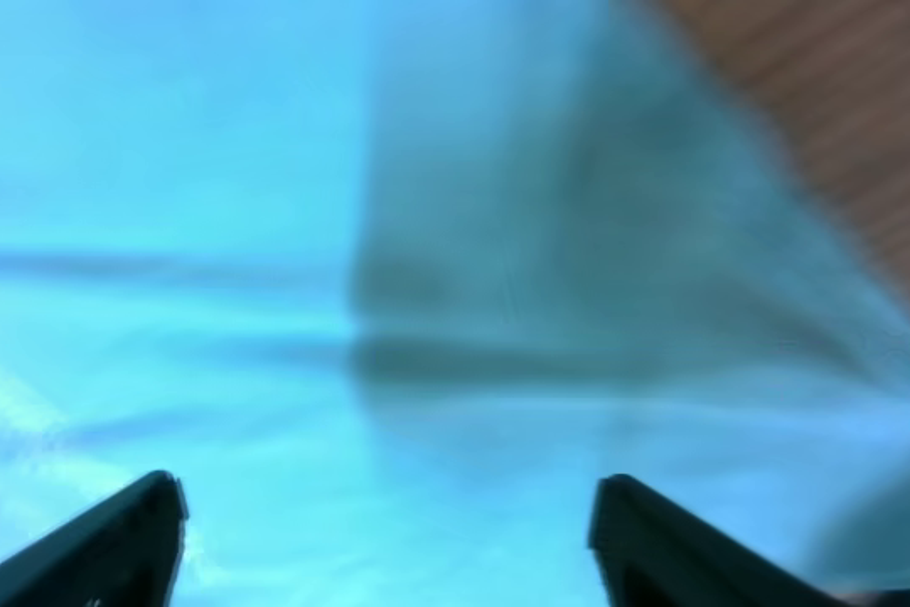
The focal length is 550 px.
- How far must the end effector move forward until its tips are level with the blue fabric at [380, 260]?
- about 0.080 metres
